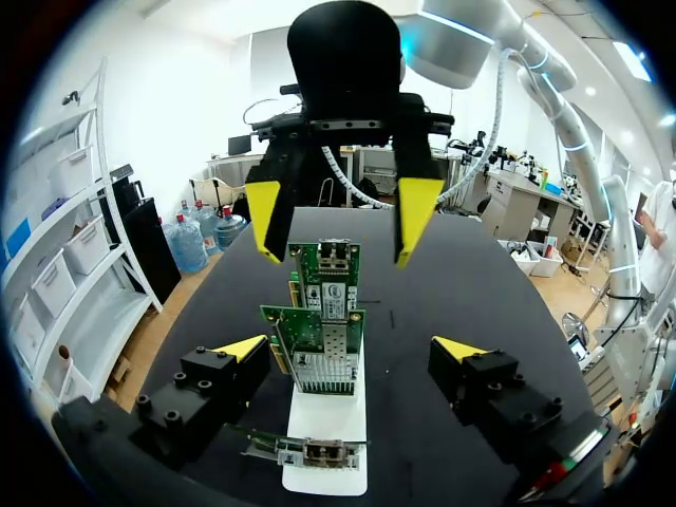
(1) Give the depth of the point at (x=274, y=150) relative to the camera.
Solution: Roughly 0.131m.
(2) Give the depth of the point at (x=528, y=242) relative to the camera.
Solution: Roughly 1.653m.
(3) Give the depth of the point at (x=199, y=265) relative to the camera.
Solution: Roughly 1.534m.
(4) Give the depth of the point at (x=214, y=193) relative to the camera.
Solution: Roughly 1.664m.
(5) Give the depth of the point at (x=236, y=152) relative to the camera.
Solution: Roughly 2.162m.
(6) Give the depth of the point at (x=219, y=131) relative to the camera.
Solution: Roughly 2.192m.
